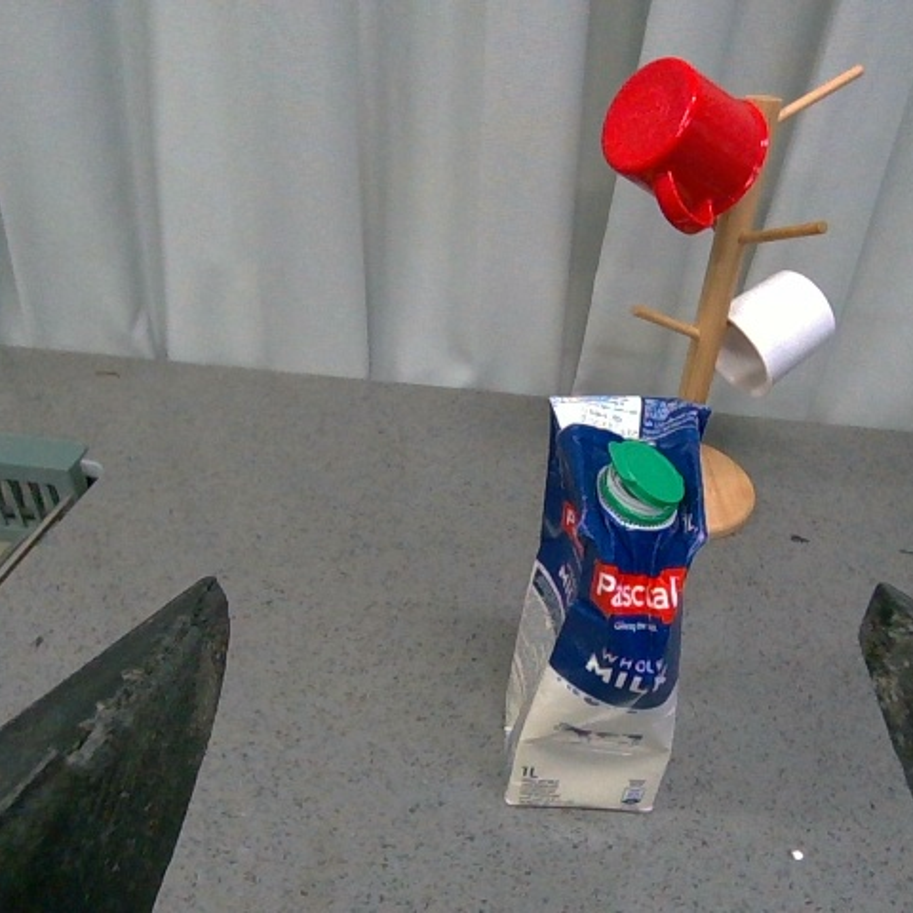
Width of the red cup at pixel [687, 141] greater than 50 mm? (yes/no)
Yes.
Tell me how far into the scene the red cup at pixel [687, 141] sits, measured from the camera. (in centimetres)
40.6 cm.
